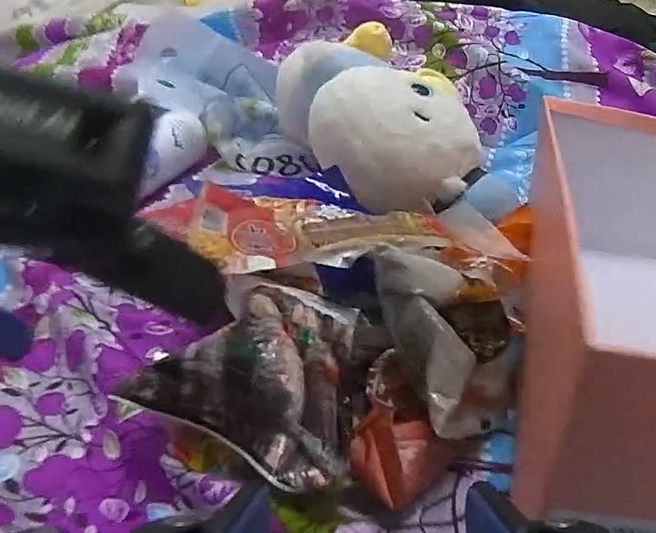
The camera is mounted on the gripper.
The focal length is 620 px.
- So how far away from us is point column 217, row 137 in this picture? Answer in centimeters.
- It's about 58.8 cm away.
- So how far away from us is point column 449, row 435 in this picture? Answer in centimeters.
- It's about 24.2 cm away.
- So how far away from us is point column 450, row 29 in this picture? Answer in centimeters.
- It's about 66.5 cm away.
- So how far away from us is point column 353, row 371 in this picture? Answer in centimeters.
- It's about 25.6 cm away.
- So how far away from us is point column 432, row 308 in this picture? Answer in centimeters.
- It's about 25.3 cm away.
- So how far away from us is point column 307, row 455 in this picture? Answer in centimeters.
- It's about 22.6 cm away.
